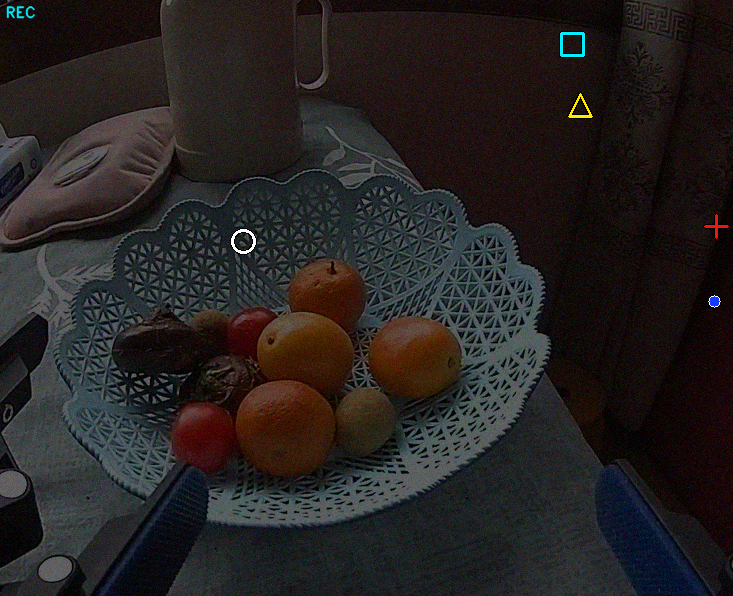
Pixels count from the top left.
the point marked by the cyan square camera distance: 68.5 centimeters.
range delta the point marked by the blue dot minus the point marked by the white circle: 48.6 centimeters.
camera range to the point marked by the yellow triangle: 75.9 centimeters.
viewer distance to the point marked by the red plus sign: 69.8 centimeters.
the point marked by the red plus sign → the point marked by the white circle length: 81.7 centimeters.
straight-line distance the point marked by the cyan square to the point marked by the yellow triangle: 11.7 centimeters.
